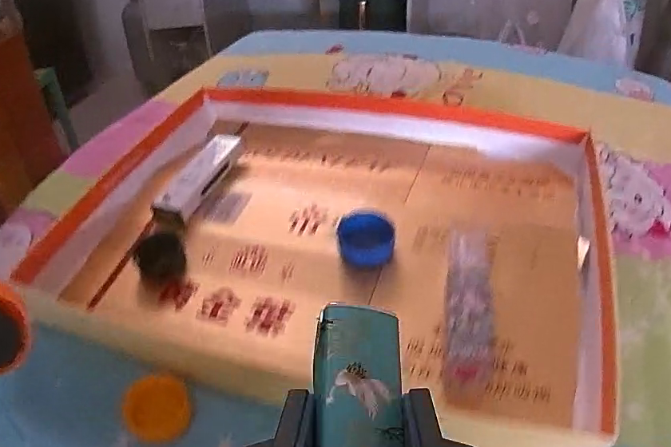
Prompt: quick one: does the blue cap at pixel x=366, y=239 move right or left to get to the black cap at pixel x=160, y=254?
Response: left

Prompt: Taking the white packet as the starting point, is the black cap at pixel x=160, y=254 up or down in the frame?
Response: down

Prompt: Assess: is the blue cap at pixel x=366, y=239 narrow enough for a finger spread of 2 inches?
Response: yes

